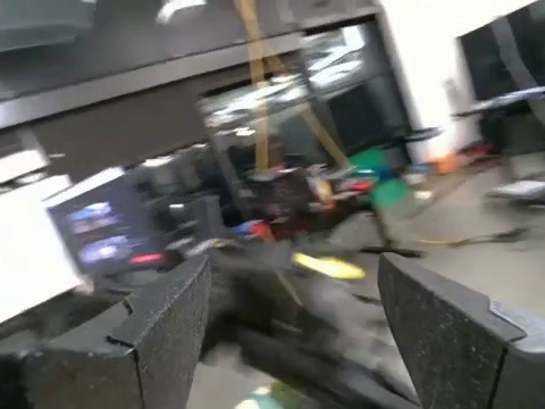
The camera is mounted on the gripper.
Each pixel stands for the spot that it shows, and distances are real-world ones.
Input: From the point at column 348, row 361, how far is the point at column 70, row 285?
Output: 3.27 meters
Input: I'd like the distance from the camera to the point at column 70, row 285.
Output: 3.01 meters
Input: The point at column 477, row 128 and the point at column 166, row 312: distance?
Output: 4.73 meters
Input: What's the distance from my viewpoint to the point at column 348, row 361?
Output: 0.30 meters
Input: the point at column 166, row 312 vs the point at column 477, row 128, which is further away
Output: the point at column 477, row 128
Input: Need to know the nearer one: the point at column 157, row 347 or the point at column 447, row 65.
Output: the point at column 157, row 347
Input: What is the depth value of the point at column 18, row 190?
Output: 2.90 meters
